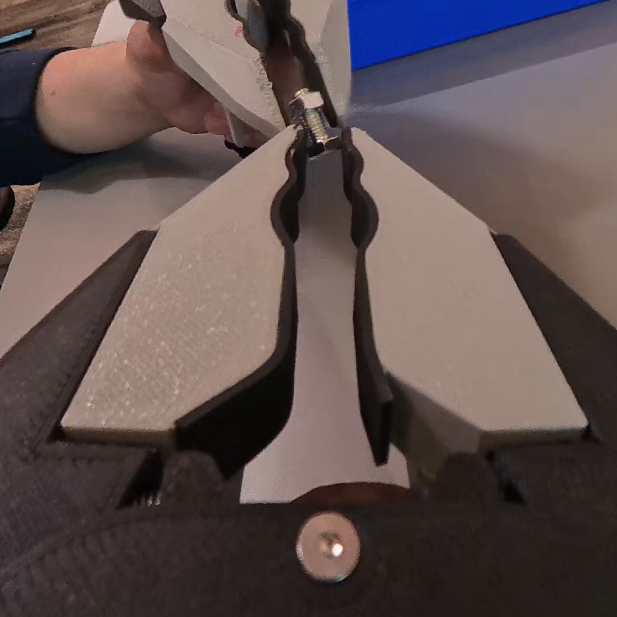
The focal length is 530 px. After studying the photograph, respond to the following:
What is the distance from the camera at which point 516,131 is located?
0.900 feet

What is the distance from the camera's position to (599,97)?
0.272 m

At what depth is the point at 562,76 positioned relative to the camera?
0.289 m

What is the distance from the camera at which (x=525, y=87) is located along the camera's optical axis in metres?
0.292

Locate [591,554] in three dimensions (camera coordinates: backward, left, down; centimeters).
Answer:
(-5.5, -2.7, 2.1)

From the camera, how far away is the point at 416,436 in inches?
2.98

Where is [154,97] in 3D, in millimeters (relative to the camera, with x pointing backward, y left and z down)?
(-287, 88, -124)

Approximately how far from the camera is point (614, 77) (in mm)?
278

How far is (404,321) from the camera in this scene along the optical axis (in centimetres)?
8.0

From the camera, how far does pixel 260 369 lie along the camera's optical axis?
7.5 centimetres

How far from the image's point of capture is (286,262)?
0.091 metres
